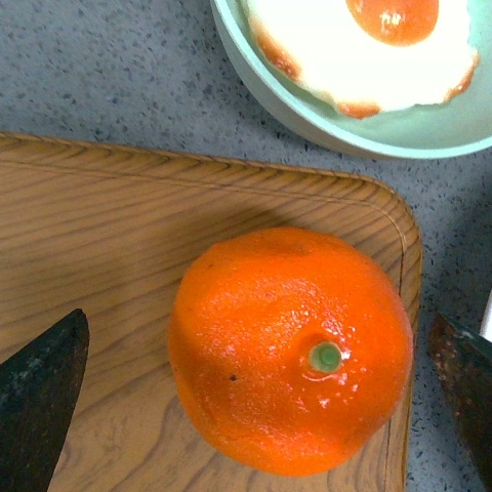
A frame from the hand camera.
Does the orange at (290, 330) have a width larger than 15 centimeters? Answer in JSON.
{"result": false}

